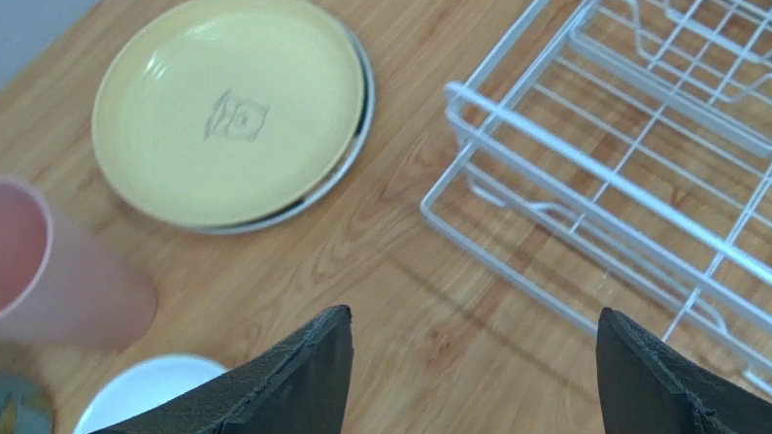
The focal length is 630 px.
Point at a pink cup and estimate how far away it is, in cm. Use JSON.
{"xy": [4, 276], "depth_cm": 38.9}
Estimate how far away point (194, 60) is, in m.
0.49
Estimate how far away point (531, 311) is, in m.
0.43
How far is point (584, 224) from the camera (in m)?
0.45
